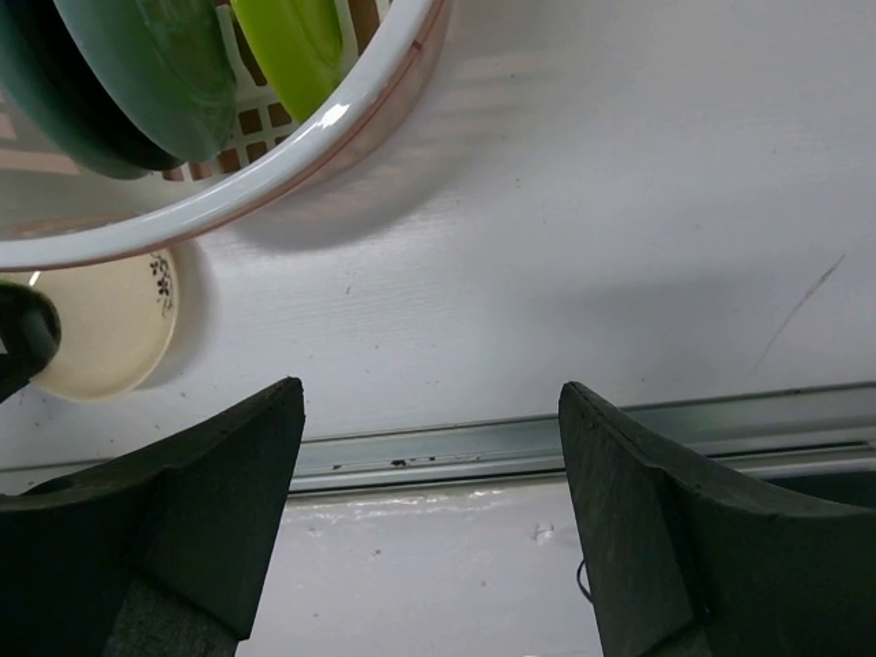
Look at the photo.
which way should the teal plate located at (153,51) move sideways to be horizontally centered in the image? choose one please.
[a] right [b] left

a

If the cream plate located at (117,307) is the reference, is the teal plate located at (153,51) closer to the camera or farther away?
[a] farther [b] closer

b

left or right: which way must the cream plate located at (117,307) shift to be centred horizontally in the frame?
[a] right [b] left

a

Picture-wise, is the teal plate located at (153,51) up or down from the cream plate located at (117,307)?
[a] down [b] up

b

